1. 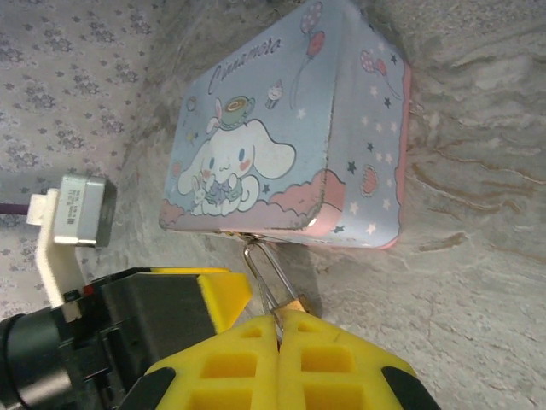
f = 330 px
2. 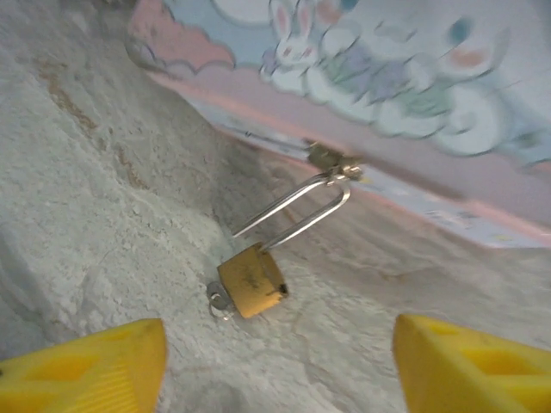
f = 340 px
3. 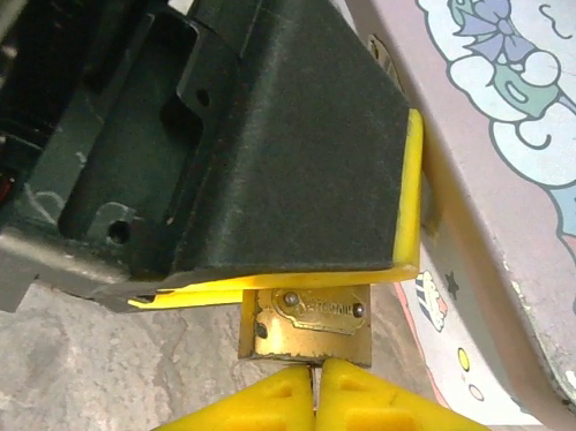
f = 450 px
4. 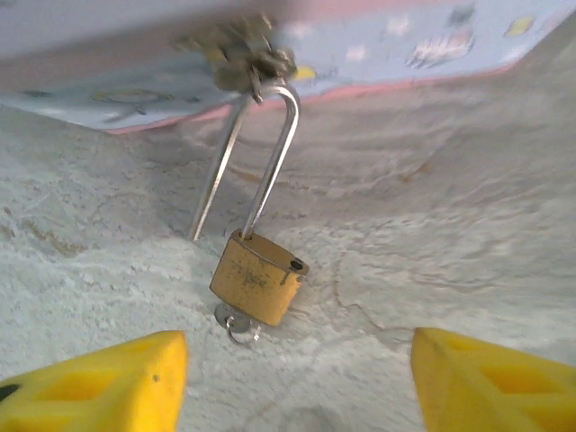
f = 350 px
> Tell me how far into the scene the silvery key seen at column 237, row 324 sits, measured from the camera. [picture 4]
14.1 cm
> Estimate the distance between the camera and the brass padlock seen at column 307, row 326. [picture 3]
9.0 cm
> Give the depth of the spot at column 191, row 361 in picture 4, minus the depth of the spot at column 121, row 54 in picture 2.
-6.2 cm
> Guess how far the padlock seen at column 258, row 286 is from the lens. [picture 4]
12.3 cm
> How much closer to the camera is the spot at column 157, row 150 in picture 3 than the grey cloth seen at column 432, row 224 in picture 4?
5.7 cm
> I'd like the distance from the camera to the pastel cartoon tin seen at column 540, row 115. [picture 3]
9.3 cm
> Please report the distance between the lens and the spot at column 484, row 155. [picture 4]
12.1 cm
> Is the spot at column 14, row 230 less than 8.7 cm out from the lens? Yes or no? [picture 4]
No
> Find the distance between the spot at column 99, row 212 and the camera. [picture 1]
19.8 cm
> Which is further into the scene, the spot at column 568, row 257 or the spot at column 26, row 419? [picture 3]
The spot at column 26, row 419
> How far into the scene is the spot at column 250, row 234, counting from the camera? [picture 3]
6.2 cm
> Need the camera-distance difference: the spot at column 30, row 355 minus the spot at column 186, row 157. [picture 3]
9.5 cm
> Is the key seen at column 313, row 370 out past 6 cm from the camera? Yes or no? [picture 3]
Yes
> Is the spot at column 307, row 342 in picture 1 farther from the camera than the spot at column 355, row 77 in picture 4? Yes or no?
No
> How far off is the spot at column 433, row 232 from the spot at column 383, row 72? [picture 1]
9.3 cm
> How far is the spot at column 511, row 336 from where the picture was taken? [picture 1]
14.2 cm
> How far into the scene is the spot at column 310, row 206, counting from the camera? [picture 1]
14.7 cm
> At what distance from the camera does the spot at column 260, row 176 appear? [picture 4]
13.8 cm
